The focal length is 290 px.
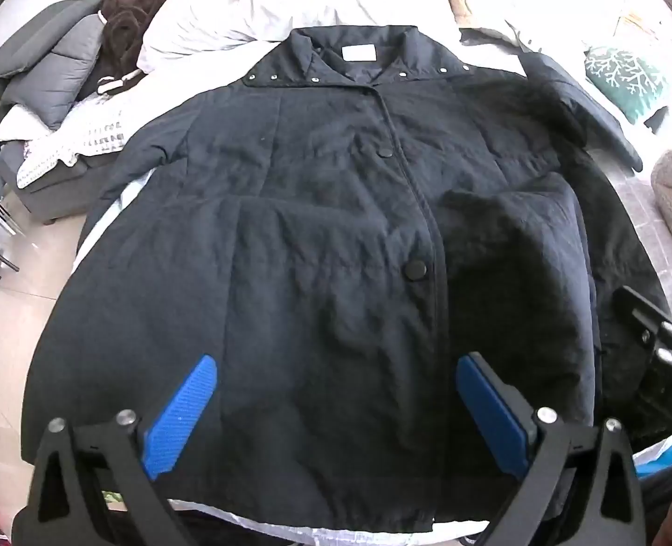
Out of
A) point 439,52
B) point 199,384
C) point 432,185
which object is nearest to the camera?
point 199,384

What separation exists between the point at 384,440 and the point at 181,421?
12.7 cm

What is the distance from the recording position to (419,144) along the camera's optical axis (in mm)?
291

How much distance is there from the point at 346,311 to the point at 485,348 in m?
0.097

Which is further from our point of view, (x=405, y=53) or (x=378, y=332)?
(x=405, y=53)

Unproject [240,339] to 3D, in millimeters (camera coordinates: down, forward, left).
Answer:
(47, 195, 69)

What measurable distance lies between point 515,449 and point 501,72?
1.943 ft

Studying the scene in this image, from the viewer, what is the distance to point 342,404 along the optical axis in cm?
17.2

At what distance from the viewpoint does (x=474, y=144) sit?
11.59 inches

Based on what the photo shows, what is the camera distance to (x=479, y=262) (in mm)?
189

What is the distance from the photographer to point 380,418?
0.534ft

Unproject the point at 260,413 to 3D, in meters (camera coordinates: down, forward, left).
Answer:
(0.095, 0.173, 0.051)

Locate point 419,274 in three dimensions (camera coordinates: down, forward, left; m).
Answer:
(0.001, 0.199, -0.060)

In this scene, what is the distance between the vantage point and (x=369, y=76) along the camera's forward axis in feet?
1.394

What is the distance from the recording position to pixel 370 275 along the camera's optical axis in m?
0.206

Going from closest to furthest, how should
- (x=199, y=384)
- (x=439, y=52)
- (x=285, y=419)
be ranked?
(x=199, y=384) → (x=285, y=419) → (x=439, y=52)

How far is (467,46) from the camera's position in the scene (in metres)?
0.420

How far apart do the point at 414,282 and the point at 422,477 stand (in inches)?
5.30

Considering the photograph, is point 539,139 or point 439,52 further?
point 439,52

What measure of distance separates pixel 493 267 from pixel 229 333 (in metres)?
0.195

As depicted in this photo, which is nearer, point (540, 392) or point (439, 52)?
point (540, 392)

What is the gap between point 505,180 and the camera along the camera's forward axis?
0.876 ft

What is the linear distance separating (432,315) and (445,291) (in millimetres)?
20
